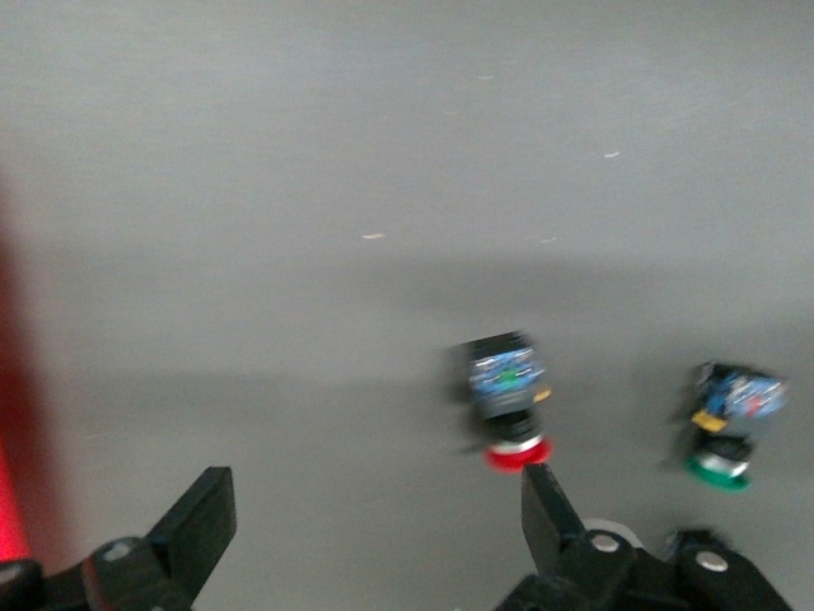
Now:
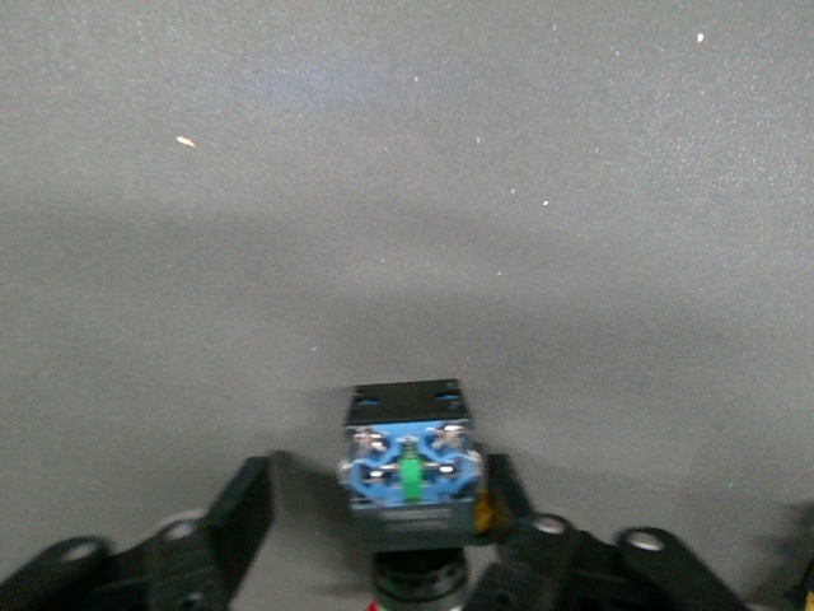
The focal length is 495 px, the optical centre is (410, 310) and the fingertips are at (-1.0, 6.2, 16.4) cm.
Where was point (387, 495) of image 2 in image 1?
[495, 389]
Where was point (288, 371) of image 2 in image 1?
[429, 341]
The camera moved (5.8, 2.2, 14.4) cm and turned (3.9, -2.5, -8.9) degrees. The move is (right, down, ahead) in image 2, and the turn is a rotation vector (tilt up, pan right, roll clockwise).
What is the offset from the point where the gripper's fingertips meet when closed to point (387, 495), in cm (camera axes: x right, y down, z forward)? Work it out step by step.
In image 1: (495, 389)
Lens distortion: small
Without the rotation = (495, 389) rotated by (-3.9, 2.5, 8.9) degrees = (502, 439)
Parallax in x = 502 - 387 = 115 px
Pixels from centre = 502 - 410 = 92 px
Depth = (focal length * move right - pixels from centre * move ahead) / parallax = (495 * 5.8 - 92 * 14.4) / 115 = (2871 - 1324.8) / 115 = 1546.2 / 115 = 13.4 cm
Right of the camera = (x - centre x) * depth / focal length = (387 - 410) * 13.4 / 495 = -0.6 cm
Down from the camera = (y - centre y) * depth / focal length = (495 - 310) * 13.4 / 495 = 5.0 cm
Offset = (right, down, depth) - fingertips = (-0.6, 5.0, 13.4) - (-1.0, 6.2, 16.4) = (0.4, -1.2, -3.0) cm
Would closing now pinch that exact spot? maybe
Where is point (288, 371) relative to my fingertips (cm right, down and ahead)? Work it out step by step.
In image 1: (429, 341)
Lens distortion: small
Without the rotation = (429, 341) rotated by (-3.9, 2.5, 8.9) degrees = (443, 379)
Parallax in x = 443 - 288 = 155 px
Pixels from centre = 443 - 410 = 33 px
Depth = (focal length * move right - pixels from centre * move ahead) / parallax = (495 * 5.8 - 33 * 14.4) / 155 = (2871 - 475.2) / 155 = 2395.8 / 155 = 15.5 cm
Right of the camera = (x - centre x) * depth / focal length = (288 - 410) * 15.5 / 495 = -3.8 cm
Down from the camera = (y - centre y) * depth / focal length = (371 - 310) * 15.5 / 495 = 1.9 cm
Offset = (right, down, depth) - fingertips = (-3.8, 1.9, 15.5) - (-1.0, 6.2, 16.4) = (-2.8, -4.3, -0.9) cm
Would closing now pinch that exact spot? no
